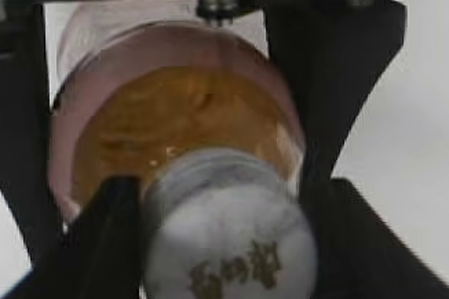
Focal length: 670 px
- What is the distance that the fingertips are from the white cap, in centimetres?
- 2.0 cm.
- How far do I need to slide sideways to line up with the bottle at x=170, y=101, in centimetres?
- 1.2 cm left.
- Up-down offset from the TCP line to the bottle, per the wrist camera, in centimetres?
- 1.4 cm up.
- How far must the end effector move forward until its tips are level with the bottle?
A: 1.3 cm
B: 9.3 cm
C: 2.5 cm
D: 4.8 cm
- C
